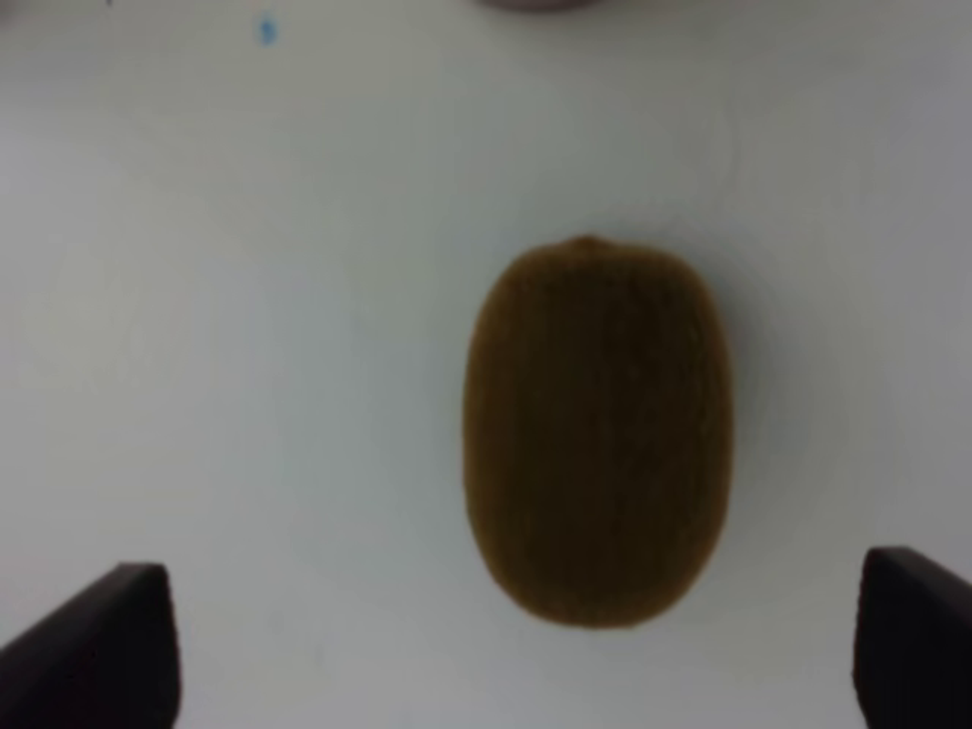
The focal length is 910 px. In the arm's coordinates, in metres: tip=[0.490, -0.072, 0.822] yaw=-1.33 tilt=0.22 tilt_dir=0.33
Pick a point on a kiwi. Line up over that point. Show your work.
Kiwi: at (599, 395)
Spot straight below the gripper: (513, 479)
Error right in the image ≈ 0.015 m
Error up in the image ≈ 0.017 m
Image right, in the arm's axes = (cos(yaw), sin(yaw)) = (cos(-1.33), sin(-1.33)) = (0.238, -0.971)
Image up, in the arm's axes = (-sin(yaw), cos(yaw)) = (0.971, 0.238)
Move = error right × image right + error up × image up = 0.015 × (0.238, -0.971) + 0.017 × (0.971, 0.238) = (0.020, -0.011) m
New position = tip + move = (0.490, -0.072) + (0.020, -0.011) = (0.510, -0.083) m
Distance to move = √(0.020² + (-0.011)²) = 0.023 m
Already lined up (within 0.02 m)? 0.023 ≥ 0.02, so no
